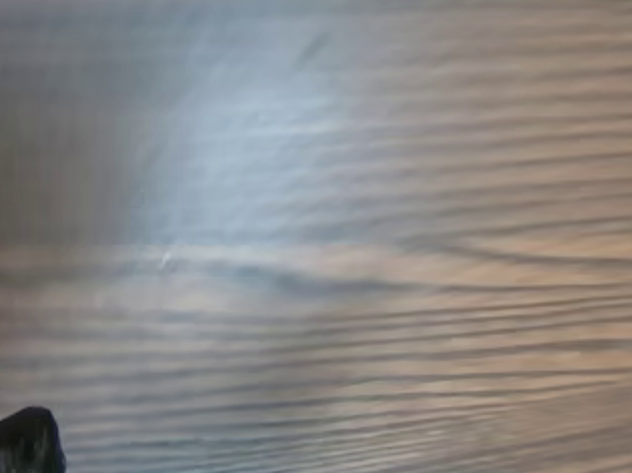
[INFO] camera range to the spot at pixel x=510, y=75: 211 millimetres
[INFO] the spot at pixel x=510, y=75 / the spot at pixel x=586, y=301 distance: 86 millimetres
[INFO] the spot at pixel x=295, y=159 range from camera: 192 millimetres
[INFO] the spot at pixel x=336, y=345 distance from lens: 200 millimetres
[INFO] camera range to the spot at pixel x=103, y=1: 174 millimetres
